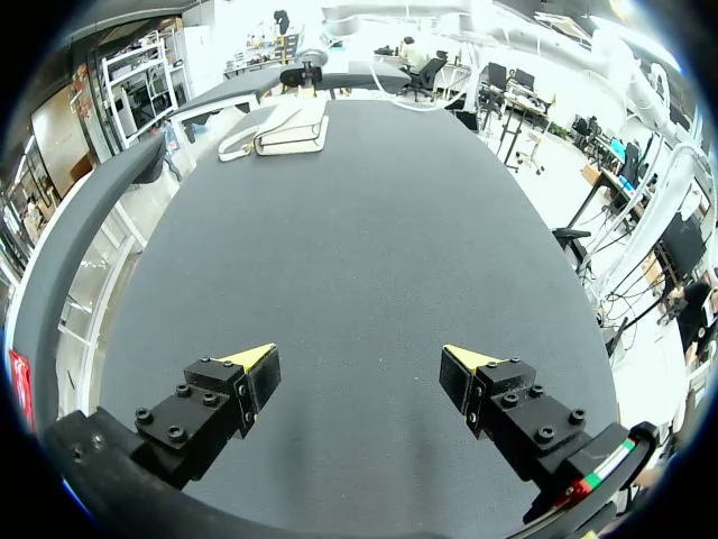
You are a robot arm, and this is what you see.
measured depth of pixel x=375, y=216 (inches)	12
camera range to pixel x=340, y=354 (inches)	8
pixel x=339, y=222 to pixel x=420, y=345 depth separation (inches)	4
